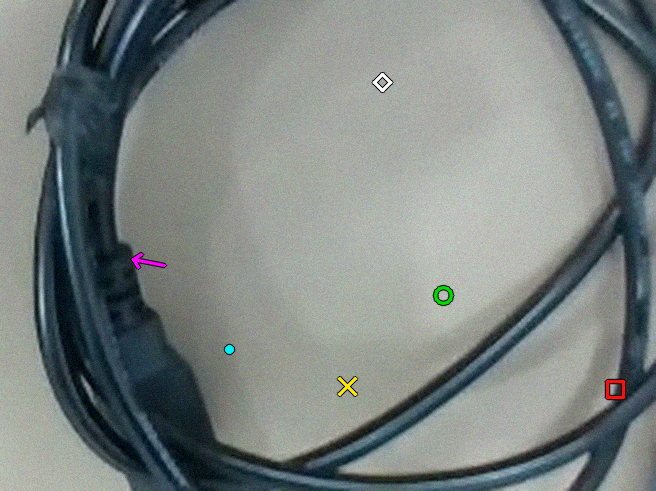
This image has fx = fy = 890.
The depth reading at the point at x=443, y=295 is 215 millimetres.
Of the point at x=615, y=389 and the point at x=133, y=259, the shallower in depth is the point at x=133, y=259.
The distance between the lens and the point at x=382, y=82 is 198 millimetres.
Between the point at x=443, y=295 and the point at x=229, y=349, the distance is 53 millimetres.
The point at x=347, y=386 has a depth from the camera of 217 millimetres.
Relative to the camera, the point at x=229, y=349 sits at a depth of 208 millimetres.
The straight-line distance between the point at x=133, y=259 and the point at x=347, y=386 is 64 millimetres.
